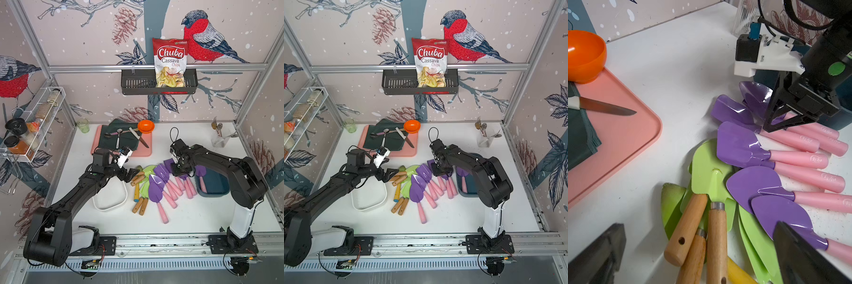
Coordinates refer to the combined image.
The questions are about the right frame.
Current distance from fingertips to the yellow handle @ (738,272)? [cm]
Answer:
12.6 centimetres
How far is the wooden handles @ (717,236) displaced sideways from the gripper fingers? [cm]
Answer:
right by 2.1 centimetres
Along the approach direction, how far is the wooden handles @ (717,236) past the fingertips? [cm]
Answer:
5.2 centimetres
